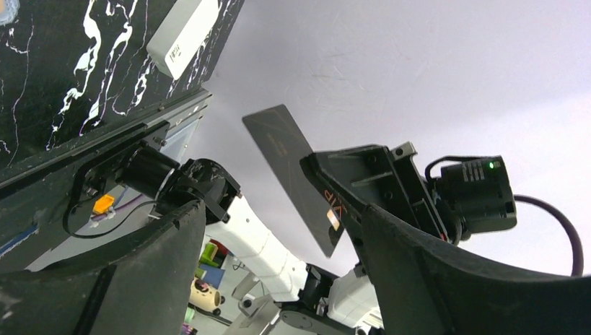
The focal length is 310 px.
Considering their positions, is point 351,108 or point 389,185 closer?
point 389,185

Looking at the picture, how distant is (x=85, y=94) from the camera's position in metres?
0.261

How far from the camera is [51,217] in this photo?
314mm

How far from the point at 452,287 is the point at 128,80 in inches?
13.55

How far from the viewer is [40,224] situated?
300 mm

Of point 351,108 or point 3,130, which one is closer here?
point 3,130

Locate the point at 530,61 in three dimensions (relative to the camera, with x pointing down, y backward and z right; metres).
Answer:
(-0.194, -0.581, 0.431)

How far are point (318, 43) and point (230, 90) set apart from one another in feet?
0.677

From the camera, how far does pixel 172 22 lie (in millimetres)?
321

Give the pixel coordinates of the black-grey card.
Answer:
(293, 175)

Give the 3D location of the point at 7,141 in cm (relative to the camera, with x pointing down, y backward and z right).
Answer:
(-1.8, -20.5, -19.7)

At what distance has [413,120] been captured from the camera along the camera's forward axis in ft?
2.126

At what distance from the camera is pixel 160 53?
1.046 feet

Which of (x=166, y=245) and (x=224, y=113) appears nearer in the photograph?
(x=166, y=245)

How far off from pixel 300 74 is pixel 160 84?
308 millimetres

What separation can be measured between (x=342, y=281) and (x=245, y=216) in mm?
184

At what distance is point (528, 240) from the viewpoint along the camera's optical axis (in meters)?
0.704

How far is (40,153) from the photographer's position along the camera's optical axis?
24.6 centimetres
